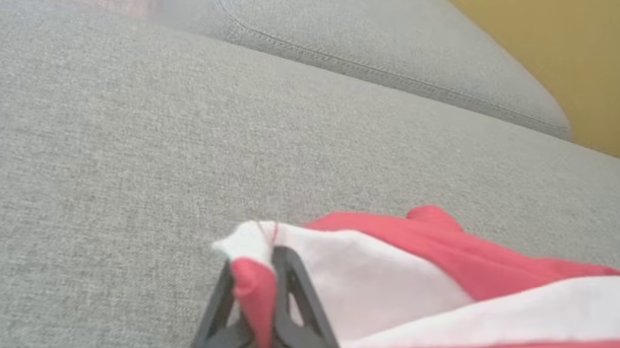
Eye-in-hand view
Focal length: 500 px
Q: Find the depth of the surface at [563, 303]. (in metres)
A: 0.141 m
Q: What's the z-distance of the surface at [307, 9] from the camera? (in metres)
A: 0.616 m
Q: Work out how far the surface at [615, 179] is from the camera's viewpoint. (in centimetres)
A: 43.4 cm
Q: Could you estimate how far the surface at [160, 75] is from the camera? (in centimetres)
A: 27.0 cm
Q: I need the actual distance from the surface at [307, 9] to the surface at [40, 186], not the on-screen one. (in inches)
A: 19.7 in
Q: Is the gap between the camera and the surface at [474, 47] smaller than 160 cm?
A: yes
